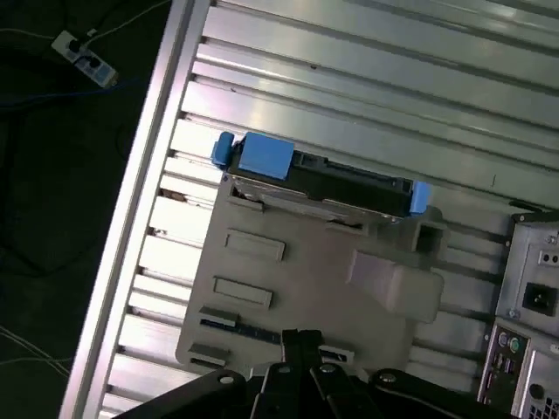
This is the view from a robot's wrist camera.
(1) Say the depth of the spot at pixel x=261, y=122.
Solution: 34.7 centimeters
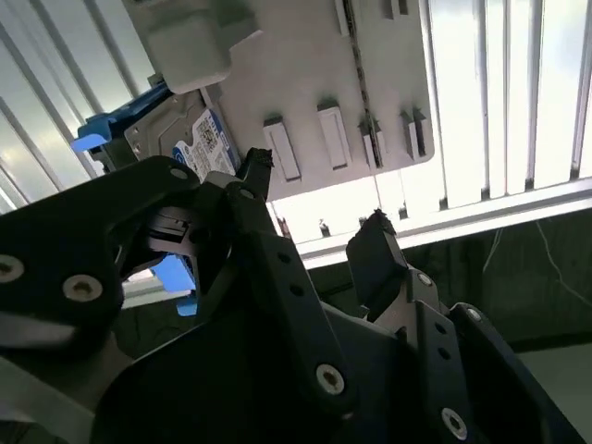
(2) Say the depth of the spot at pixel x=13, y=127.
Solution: 33.0 centimeters
